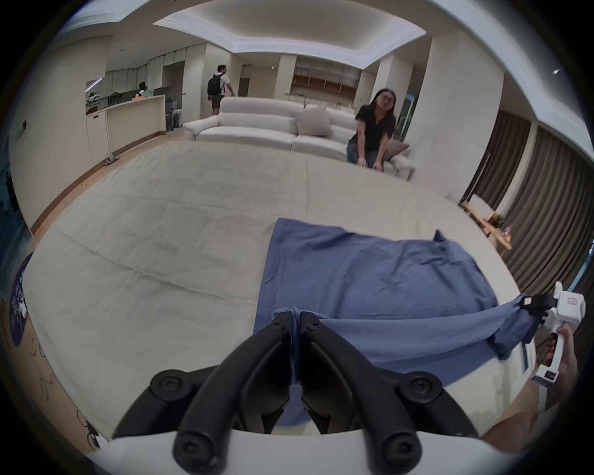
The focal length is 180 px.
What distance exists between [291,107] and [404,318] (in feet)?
7.905

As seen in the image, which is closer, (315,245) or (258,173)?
(315,245)

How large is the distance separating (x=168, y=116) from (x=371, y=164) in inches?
193.67

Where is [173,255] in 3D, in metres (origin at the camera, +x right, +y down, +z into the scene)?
(-0.219, 0.031, 0.260)

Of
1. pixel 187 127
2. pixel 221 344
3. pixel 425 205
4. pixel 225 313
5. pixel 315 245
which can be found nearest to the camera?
pixel 221 344

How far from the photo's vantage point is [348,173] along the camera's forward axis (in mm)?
713

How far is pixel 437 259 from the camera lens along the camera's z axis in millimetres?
333

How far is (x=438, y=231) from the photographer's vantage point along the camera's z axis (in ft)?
1.315

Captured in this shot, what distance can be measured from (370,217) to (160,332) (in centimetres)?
51.3

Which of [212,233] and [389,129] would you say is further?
[389,129]

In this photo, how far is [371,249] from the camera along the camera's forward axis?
0.336 metres

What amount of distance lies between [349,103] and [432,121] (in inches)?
162.41

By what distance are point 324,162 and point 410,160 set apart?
5.070ft

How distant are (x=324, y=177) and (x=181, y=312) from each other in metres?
0.584

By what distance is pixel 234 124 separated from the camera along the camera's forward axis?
1895 millimetres

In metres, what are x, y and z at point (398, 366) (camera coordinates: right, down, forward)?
(0.117, 0.149, 0.145)

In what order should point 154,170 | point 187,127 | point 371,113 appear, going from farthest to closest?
point 187,127, point 371,113, point 154,170

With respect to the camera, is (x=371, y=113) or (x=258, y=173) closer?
(x=258, y=173)

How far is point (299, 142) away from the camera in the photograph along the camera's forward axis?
5.341ft

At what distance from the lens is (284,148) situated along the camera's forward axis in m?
1.658

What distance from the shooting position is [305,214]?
40.6cm

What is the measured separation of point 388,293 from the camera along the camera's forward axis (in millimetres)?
265

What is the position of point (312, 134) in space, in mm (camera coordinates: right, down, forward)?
(182, -1242, 1859)
